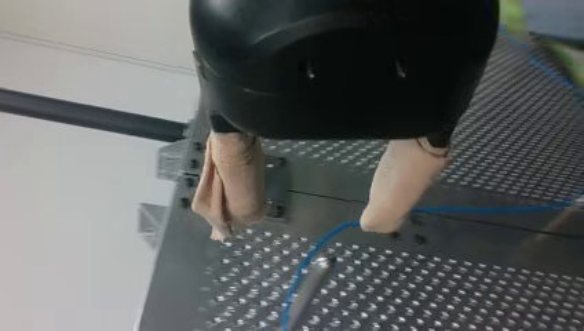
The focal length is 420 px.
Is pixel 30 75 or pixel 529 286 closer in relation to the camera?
pixel 529 286

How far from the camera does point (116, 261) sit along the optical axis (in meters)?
1.119

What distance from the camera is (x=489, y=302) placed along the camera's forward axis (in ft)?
1.512

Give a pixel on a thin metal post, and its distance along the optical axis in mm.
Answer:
(307, 295), 270 mm

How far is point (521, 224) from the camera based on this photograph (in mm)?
568

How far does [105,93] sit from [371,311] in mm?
1414

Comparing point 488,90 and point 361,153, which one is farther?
point 488,90

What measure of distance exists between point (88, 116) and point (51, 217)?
2.492 feet

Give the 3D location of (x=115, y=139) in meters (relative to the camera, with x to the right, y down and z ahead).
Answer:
(-0.611, -0.129, 1.411)

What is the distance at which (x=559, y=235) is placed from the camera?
1.879ft

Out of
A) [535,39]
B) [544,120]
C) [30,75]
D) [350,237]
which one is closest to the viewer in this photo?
[350,237]

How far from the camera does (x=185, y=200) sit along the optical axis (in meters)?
0.447

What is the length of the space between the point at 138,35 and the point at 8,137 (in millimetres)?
582

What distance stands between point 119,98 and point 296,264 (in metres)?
1.320

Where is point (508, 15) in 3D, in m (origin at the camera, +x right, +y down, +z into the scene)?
(0.569, -0.436, 1.125)

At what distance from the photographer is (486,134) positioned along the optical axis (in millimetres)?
704

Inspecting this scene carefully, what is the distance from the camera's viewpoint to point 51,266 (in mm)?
1063

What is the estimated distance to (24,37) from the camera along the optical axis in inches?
62.35

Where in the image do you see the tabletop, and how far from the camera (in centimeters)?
(446,290), 45.7 centimeters
